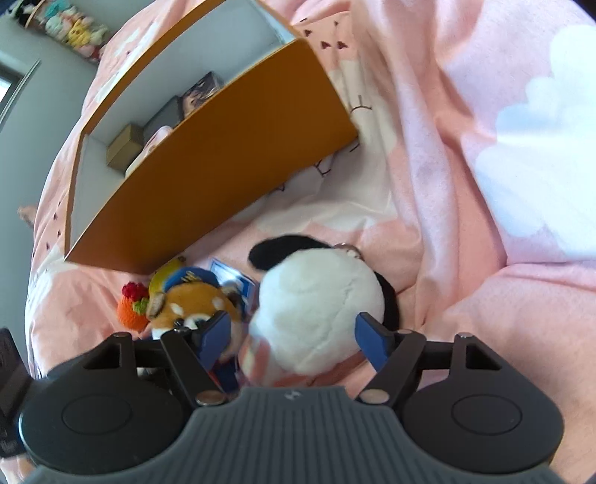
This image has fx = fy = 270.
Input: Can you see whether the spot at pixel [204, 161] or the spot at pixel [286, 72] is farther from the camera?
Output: The spot at pixel [204, 161].
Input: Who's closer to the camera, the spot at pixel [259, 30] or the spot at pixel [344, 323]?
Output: The spot at pixel [344, 323].
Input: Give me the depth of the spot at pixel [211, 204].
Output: Approximately 24.0 cm.
